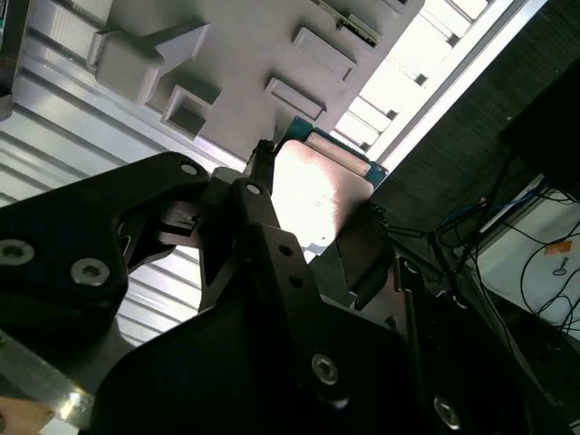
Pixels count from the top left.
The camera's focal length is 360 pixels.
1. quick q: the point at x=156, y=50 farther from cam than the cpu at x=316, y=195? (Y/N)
Y
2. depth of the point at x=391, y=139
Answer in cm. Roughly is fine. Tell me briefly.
36 cm from the camera.
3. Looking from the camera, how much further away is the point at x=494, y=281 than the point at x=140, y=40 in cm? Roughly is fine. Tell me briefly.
That's about 118 cm.
